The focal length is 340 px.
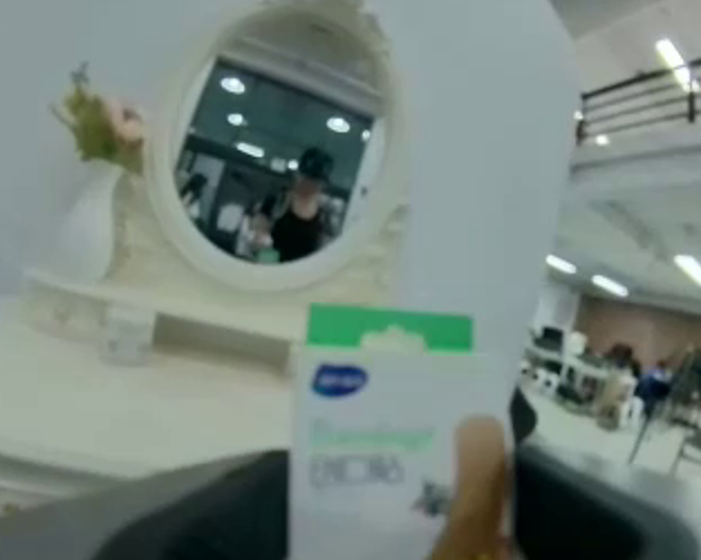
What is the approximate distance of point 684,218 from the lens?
247.8 cm

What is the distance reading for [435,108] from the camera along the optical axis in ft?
2.595

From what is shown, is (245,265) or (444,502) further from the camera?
(245,265)

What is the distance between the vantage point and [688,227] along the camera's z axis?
258.7cm

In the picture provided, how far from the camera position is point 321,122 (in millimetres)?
722

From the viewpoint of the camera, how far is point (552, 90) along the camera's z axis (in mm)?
919

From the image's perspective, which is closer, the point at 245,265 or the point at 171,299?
the point at 171,299

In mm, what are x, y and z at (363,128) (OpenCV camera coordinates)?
(26, -355, 751)

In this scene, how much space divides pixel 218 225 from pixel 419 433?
0.678 meters

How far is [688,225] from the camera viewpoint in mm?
2548

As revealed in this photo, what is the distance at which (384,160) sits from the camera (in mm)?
740

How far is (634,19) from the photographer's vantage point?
9.076ft

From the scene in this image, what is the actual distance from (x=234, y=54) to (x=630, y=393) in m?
5.669

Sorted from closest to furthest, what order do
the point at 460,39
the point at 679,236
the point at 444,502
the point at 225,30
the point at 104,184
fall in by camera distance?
the point at 444,502, the point at 104,184, the point at 225,30, the point at 460,39, the point at 679,236

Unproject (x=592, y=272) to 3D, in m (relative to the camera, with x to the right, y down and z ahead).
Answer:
(3.884, -0.143, 4.598)

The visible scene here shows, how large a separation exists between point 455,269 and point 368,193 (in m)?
0.316

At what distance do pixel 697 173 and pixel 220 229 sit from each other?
3077 millimetres

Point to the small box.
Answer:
[393, 516]
